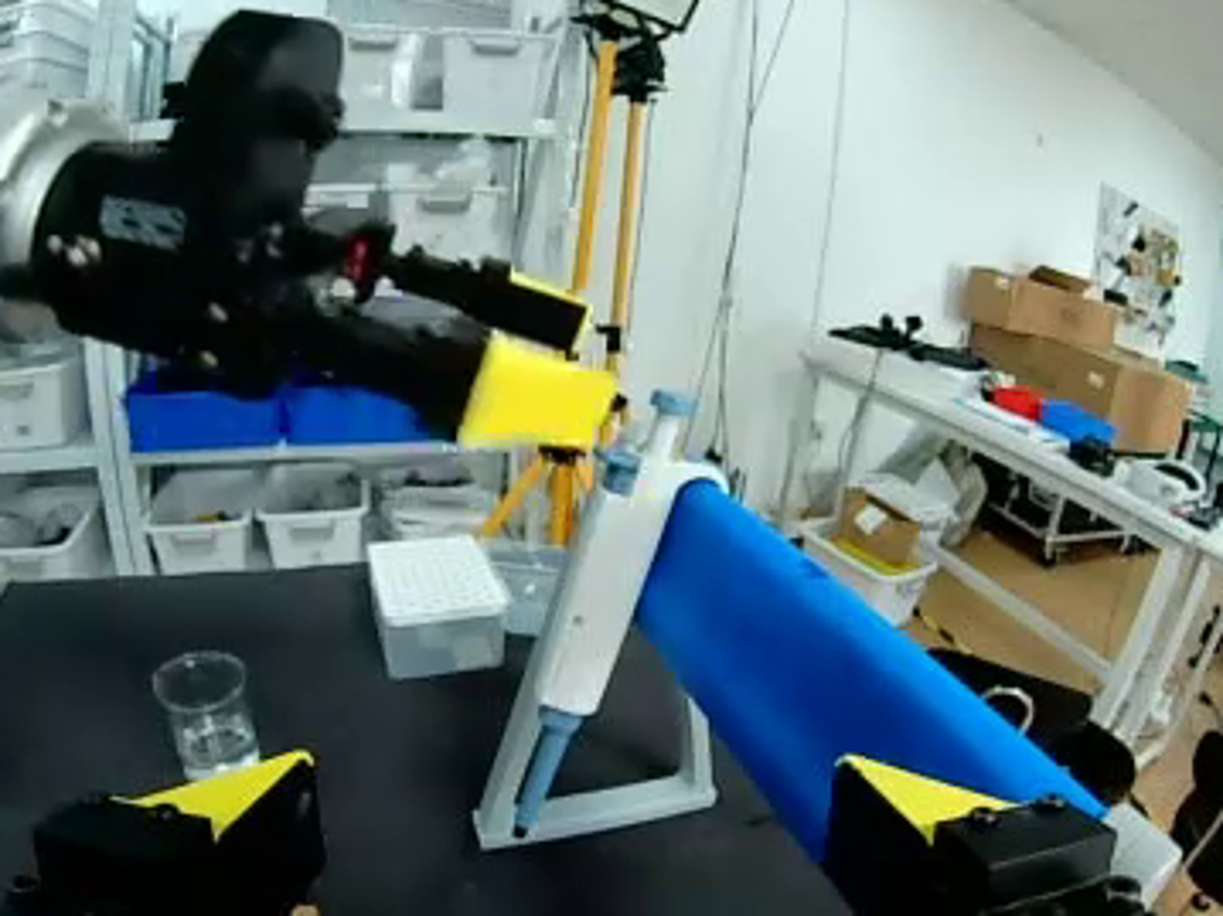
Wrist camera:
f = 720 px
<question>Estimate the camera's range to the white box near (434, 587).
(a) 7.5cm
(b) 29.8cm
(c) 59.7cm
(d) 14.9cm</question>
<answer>(c)</answer>
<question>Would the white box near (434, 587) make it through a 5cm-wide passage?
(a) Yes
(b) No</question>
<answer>(b)</answer>
